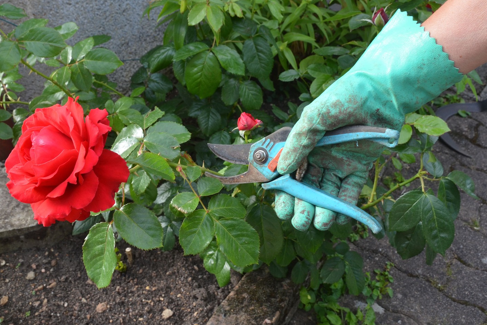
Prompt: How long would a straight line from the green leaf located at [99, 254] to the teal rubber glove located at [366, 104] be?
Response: About 289 mm.

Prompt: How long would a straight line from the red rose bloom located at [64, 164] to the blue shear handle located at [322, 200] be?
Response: About 248 mm.

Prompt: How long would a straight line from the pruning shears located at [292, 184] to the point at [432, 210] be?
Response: About 176 mm.

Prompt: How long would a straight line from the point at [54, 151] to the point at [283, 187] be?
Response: About 230 mm.

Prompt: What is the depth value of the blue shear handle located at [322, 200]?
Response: About 503 mm.

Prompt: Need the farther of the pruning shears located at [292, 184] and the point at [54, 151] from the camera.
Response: The pruning shears located at [292, 184].

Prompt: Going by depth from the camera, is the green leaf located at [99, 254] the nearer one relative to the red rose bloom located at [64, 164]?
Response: No.

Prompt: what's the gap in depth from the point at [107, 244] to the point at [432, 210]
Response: About 104 mm.

